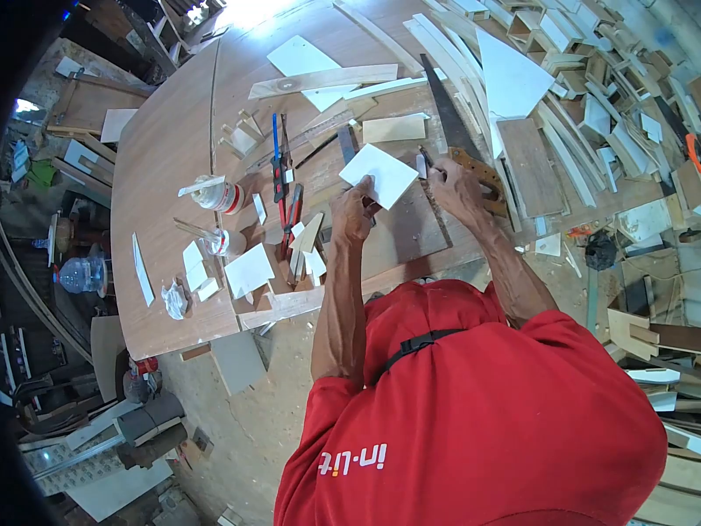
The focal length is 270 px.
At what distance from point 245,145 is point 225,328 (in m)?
0.491

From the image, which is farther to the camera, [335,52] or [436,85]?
[335,52]

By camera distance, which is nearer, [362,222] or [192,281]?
[362,222]

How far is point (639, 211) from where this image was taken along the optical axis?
376mm

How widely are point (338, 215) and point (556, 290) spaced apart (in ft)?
4.217

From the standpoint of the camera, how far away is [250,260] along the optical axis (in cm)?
56.2

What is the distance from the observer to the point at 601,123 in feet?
1.183

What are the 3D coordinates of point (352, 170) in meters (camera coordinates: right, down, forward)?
(0.001, -0.170, 0.476)

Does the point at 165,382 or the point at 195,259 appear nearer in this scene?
the point at 195,259

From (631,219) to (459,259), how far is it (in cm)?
49.8

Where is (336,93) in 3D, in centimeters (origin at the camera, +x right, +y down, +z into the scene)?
(-5.0, -41.8, 57.6)

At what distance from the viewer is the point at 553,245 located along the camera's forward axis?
1.042 meters

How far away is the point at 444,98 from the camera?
51.0 cm

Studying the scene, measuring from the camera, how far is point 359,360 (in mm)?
377

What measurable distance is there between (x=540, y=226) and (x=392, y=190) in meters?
0.329

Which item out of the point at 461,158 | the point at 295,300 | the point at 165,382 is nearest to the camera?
the point at 461,158

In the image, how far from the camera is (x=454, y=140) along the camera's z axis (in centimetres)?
48.9

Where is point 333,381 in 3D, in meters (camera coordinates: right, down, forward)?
(-0.026, 0.158, 0.339)

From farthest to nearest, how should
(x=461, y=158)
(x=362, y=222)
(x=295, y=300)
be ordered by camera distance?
(x=295, y=300) → (x=461, y=158) → (x=362, y=222)

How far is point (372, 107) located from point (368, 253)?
1.144ft

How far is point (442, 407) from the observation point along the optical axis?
0.198 m

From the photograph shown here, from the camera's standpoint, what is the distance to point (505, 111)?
0.451 m

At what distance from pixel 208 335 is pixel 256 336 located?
873 millimetres
